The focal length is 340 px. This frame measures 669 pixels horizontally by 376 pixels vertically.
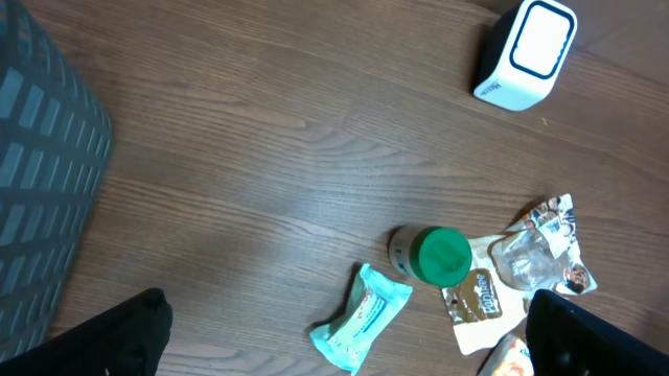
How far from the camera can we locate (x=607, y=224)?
1.759 feet

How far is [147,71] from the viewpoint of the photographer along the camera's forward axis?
390 millimetres

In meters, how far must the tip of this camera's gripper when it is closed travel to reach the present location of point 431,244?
0.291

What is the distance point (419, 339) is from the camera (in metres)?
0.445

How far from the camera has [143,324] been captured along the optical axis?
84 mm

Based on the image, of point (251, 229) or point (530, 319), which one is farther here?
point (251, 229)

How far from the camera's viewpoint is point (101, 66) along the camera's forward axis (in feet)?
1.243

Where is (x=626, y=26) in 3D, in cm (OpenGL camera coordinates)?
(49.8, 27.9, -57.6)

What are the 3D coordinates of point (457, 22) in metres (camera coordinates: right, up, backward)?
(0.178, 0.245, -0.496)

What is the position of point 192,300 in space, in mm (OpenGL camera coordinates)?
(-163, -126, -384)

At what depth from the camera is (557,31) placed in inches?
17.06

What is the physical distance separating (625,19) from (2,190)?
84.5 cm

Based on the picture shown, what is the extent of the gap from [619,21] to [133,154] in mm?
777

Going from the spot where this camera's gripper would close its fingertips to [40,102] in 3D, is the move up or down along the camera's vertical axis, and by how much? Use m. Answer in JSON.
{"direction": "up", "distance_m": 0.090}

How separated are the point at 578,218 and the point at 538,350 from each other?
55.5 cm

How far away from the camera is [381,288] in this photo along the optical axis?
41.2cm

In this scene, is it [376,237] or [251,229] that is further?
[376,237]

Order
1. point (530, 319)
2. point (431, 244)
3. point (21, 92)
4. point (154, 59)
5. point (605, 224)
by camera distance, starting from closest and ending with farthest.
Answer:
1. point (530, 319)
2. point (21, 92)
3. point (431, 244)
4. point (154, 59)
5. point (605, 224)

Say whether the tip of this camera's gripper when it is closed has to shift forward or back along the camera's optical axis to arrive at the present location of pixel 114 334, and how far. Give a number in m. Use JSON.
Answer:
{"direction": "back", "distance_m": 0.022}

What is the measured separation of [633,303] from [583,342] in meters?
0.655

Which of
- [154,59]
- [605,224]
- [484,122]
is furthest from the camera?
[605,224]

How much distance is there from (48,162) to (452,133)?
0.446 meters

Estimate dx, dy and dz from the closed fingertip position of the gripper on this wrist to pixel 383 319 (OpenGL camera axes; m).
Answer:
(0.057, -0.121, -0.308)

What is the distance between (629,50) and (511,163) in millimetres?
322

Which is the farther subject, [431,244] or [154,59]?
[154,59]

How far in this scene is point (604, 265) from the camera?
1.734 feet

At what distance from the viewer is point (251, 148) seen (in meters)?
0.412
